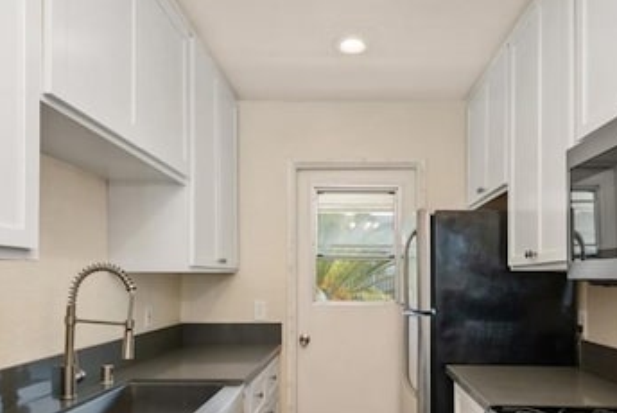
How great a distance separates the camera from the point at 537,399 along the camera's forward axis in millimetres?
1758

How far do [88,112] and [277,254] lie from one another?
6.85ft

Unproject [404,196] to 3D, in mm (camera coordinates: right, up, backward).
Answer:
(628, 56, -3462)

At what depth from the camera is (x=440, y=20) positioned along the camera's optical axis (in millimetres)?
2347

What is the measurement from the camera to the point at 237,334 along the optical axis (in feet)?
10.9

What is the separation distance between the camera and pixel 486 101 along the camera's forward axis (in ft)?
9.24

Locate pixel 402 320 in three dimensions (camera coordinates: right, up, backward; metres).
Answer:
(0.54, -0.66, -3.00)

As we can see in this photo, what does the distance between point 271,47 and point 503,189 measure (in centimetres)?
130

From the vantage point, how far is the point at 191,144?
2.42 metres

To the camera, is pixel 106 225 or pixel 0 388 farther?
pixel 106 225

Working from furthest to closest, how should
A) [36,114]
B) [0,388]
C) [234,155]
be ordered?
[234,155], [0,388], [36,114]

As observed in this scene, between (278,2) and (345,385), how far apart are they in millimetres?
2254

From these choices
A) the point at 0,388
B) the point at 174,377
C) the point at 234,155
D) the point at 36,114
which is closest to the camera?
the point at 36,114

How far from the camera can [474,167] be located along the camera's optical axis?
3.09 metres

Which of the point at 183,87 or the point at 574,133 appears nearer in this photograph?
the point at 574,133

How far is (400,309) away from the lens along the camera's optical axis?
3200mm

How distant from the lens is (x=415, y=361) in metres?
2.60

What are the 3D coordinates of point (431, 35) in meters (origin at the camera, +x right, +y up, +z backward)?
(0.56, 0.77, -2.49)

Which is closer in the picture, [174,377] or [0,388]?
[0,388]

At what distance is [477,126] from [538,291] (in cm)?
104

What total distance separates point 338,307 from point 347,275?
22cm

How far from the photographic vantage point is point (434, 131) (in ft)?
11.3

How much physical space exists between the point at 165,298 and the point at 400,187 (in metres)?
1.60
